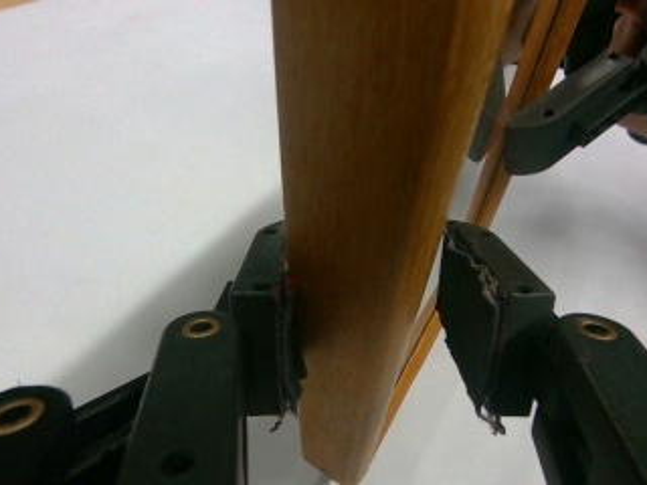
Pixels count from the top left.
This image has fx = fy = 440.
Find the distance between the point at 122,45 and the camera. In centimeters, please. 33.0 cm
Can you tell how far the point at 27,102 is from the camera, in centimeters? 27.4 cm
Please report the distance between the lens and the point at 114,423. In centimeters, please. 6.6 cm
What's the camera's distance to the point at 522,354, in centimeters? 6.5 cm
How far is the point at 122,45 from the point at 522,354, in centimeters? 36.1 cm
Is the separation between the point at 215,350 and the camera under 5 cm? Nope
